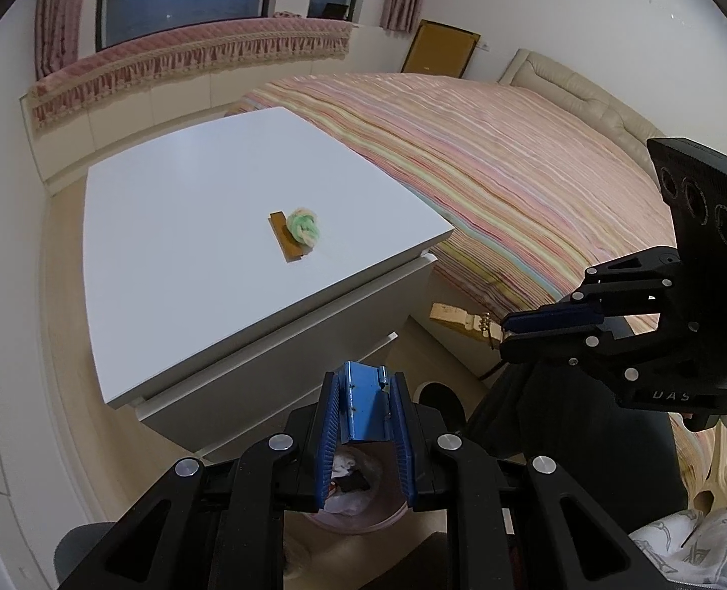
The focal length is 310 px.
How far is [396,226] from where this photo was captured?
0.290 metres

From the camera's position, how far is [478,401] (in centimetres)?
66.3

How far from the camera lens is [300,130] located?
0.399 metres

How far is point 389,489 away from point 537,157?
3.086ft

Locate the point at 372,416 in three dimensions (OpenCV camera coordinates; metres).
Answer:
(0.003, 0.045, 0.109)

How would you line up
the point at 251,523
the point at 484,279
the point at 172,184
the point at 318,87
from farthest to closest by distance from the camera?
the point at 318,87 → the point at 484,279 → the point at 172,184 → the point at 251,523

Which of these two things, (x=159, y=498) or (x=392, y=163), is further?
(x=392, y=163)

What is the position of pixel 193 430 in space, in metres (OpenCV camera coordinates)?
(-0.167, 0.131, 0.250)

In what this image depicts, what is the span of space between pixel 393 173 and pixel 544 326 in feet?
1.617

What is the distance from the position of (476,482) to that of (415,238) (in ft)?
0.807

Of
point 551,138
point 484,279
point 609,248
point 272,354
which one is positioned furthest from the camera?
point 551,138

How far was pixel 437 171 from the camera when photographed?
22.33 inches

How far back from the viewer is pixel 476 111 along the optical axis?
0.936 m

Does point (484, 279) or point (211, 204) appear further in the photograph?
point (484, 279)

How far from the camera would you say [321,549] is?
0.442 m

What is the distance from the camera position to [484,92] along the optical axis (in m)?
1.276

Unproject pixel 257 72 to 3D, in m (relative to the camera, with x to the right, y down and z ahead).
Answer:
(-0.596, -1.271, 1.349)

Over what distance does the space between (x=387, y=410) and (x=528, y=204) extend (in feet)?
1.921

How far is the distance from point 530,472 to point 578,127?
6.935 feet

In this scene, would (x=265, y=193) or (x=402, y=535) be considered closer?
(x=265, y=193)

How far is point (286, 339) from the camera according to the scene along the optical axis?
0.247 m

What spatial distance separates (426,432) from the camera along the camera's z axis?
0.081m
